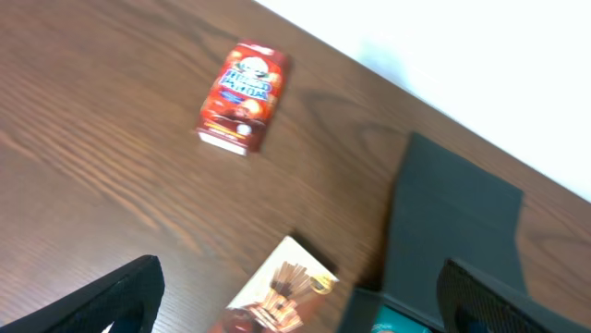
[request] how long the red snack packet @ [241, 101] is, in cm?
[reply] That's around 14.3 centimeters.
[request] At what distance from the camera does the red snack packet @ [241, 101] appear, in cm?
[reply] Roughly 36.7 centimeters.
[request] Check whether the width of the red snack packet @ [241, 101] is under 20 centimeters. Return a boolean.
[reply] true
